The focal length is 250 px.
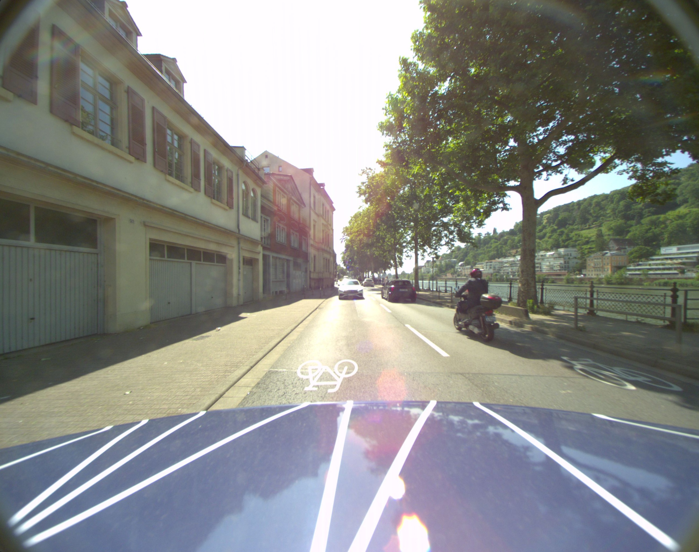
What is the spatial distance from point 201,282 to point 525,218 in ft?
45.4

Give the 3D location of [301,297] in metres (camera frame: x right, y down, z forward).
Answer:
(-3.87, 1.52, 19.40)

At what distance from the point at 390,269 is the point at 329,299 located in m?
45.8

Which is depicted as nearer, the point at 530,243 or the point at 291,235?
the point at 530,243

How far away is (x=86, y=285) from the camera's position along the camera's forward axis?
6265mm

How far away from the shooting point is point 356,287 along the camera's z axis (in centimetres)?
1880

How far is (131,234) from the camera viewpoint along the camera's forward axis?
7096 millimetres

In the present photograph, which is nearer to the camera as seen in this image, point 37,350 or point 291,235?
point 37,350

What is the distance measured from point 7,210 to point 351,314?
9.91 meters

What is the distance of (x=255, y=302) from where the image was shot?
15955 millimetres

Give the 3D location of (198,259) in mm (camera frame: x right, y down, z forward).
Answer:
(-6524, -809, 10480)

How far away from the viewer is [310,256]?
30.1m

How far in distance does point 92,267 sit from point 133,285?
978 mm

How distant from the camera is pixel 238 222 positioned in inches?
527

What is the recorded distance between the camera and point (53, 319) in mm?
5591

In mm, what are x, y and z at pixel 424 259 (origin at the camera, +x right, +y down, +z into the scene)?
(11202, -2864, 37617)

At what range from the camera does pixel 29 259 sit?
5195mm

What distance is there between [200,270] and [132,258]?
3577 mm

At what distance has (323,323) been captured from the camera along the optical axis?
9.25 m

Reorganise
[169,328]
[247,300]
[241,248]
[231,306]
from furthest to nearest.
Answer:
[247,300], [241,248], [231,306], [169,328]

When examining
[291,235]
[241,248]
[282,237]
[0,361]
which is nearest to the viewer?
[0,361]

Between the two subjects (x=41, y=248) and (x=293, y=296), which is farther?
(x=293, y=296)

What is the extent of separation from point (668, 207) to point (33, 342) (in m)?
19.5
